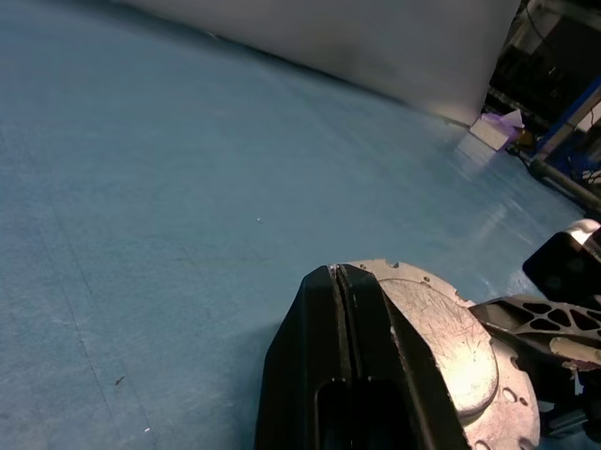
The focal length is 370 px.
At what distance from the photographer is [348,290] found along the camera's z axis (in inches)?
3.17

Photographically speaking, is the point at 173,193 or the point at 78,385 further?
the point at 173,193

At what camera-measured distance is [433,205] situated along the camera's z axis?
0.392 metres

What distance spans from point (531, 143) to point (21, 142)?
110.1 centimetres

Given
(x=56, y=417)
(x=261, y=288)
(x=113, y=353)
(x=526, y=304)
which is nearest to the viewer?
(x=56, y=417)

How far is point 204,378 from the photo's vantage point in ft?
0.441

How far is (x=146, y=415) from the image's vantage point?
4.59 inches

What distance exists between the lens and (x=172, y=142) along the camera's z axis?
0.810ft

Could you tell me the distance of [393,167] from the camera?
1.395 feet

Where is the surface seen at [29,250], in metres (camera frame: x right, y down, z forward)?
(-0.102, 0.008, 0.138)

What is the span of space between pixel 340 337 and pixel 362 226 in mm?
220

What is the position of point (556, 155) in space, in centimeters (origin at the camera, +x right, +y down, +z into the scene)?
(63.2, -18.5, 89.6)

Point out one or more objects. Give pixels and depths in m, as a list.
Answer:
- lid (441, 328): 0.111 m

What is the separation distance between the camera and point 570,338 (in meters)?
0.132

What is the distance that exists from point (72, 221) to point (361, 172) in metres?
0.268

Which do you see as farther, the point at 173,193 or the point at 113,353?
the point at 173,193

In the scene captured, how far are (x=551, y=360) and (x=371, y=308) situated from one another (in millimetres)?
96

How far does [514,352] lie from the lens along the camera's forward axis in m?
0.124
